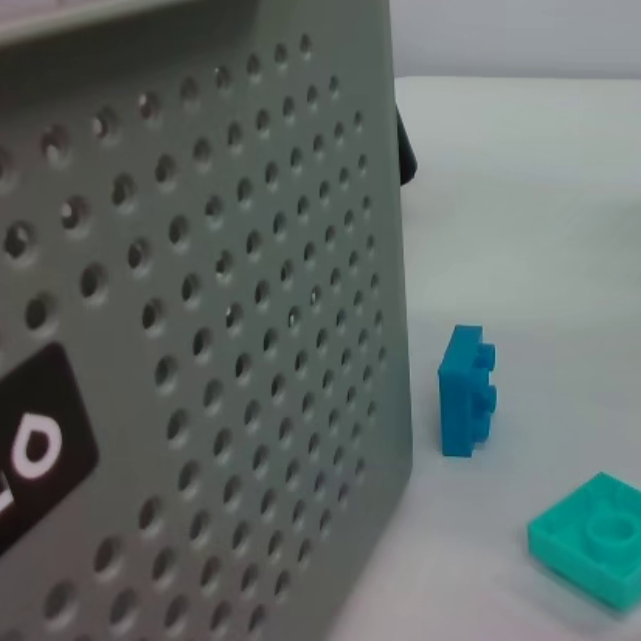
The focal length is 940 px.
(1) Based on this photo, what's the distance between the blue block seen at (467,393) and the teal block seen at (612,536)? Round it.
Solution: 7 cm.
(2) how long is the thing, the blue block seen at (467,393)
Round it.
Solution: 4 cm.
